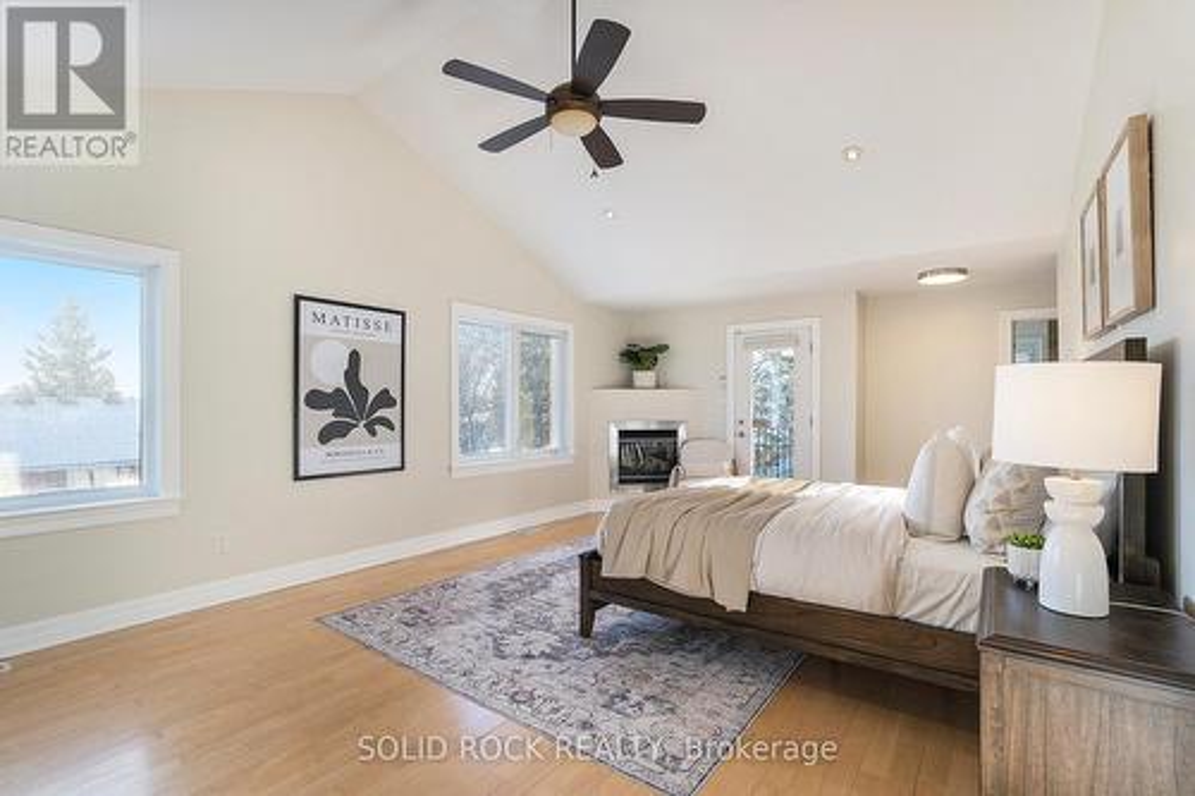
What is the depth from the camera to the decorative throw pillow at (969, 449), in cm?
253.3
